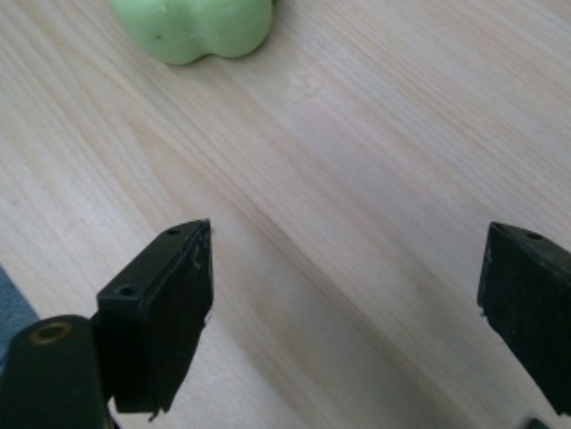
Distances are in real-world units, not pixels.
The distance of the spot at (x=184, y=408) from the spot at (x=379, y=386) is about 6.3 centimeters.
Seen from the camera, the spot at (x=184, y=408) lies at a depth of 12.6 centimeters.
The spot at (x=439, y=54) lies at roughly 14.0 centimeters from the camera.
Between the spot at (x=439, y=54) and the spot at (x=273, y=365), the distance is 12.5 centimeters.
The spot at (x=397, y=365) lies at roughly 12.0 centimeters from the camera.
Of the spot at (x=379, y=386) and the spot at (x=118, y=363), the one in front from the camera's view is the spot at (x=118, y=363).
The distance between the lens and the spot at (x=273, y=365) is 12.5 centimeters.
